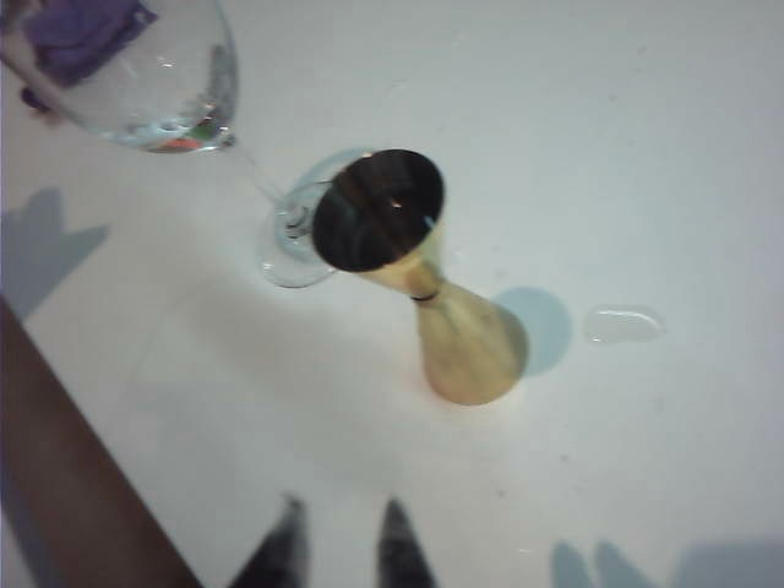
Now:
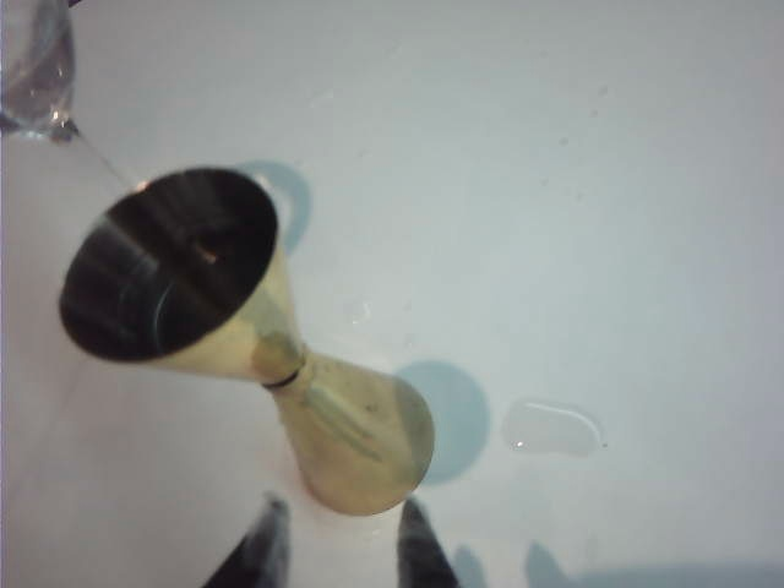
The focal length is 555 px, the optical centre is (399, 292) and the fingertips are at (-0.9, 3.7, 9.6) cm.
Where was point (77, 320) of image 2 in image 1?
[319, 244]
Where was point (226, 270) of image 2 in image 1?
[401, 216]
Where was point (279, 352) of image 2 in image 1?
[430, 274]
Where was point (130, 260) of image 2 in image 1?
[345, 208]
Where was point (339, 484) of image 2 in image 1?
[461, 378]
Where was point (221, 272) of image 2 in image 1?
[398, 217]
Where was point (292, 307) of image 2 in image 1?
[442, 242]
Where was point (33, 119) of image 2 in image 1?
[210, 137]
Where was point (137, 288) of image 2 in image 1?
[347, 227]
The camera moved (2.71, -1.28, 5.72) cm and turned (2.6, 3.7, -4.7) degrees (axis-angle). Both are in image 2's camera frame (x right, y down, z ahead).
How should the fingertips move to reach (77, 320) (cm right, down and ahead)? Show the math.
Match in image 1: (319, 244)
Lens distortion: small
With the camera's turn undone = (319, 244) rotated by (-2.6, -3.7, 4.7) degrees = (286, 261)
Shift in x = 286 - 77 = 209 px
Pixels from centre = 286 - 399 = -113 px
Depth = (focal length * move right - pixels from centre * move ahead) / shift = (555 * 2.71 - (-113) * 5.72) / 209 = (1504.05 - (-646.36)) / 209 = 2150.41 / 209 = 10.3 cm
Right of the camera = (x - centre x) * depth / focal length = (77 - 399) * 10.3 / 555 = -6.0 cm
Down from the camera = (y - centre y) * depth / focal length = (320 - 292) * 10.3 / 555 = 0.5 cm
From the fingertips = (right, down, depth) - fingertips = (-6.0, 0.5, 10.3) - (-0.9, 3.7, 9.6) = (-5.1, -3.2, 0.7) cm
Is that point where the fingertips would close? no
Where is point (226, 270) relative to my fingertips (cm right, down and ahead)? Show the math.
Match in image 1: (401, 216)
Lens distortion: small
With the camera's turn undone = (401, 216) rotated by (-2.6, -3.7, 4.7) degrees = (370, 240)
Shift in x = 370 - 226 = 144 px
Pixels from centre = 370 - 399 = -29 px
Depth = (focal length * move right - pixels from centre * move ahead) / shift = (555 * 2.71 - (-29) * 5.72) / 144 = (1504.05 - (-165.88)) / 144 = 1669.93 / 144 = 11.6 cm
Right of the camera = (x - centre x) * depth / focal length = (226 - 399) * 11.6 / 555 = -3.6 cm
Down from the camera = (y - centre y) * depth / focal length = (270 - 292) * 11.6 / 555 = -0.5 cm
From the fingertips = (right, down, depth) - fingertips = (-3.6, -0.5, 11.6) - (-0.9, 3.7, 9.6) = (-2.7, -4.2, 2.0) cm
Is that point where the fingertips would close? no
